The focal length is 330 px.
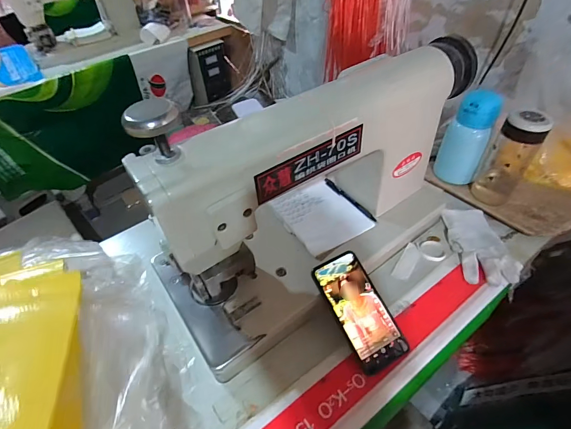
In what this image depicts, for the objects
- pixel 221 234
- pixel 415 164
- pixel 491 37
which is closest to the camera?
pixel 221 234

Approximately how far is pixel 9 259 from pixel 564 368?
1.301 meters

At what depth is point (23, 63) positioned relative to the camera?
136.7cm

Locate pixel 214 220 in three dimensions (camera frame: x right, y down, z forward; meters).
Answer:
(-0.076, 0.007, 0.349)

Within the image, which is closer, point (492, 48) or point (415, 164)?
point (415, 164)

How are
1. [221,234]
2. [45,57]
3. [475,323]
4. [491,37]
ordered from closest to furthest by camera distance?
[221,234]
[475,323]
[491,37]
[45,57]

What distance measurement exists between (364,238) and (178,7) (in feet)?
5.329

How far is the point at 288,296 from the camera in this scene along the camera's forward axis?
0.497 m

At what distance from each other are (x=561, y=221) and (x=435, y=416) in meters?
0.767

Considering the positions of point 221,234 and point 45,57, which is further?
point 45,57

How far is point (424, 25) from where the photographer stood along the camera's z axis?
3.110 ft

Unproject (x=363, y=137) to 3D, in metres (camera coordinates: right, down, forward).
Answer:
(0.103, -0.102, 0.435)

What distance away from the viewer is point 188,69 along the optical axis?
163.2 centimetres

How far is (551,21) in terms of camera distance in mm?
719

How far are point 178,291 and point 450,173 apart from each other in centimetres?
57.8

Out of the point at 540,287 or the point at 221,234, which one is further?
the point at 540,287

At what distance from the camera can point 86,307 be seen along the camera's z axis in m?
0.484

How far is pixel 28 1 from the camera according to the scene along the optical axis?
1278mm

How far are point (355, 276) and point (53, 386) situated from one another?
416 millimetres

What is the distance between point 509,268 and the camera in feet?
1.784

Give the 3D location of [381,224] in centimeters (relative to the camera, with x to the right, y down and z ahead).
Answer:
(16.8, 1.8, 57.4)

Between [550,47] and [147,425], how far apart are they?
1019 millimetres

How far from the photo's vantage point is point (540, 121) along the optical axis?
535 mm
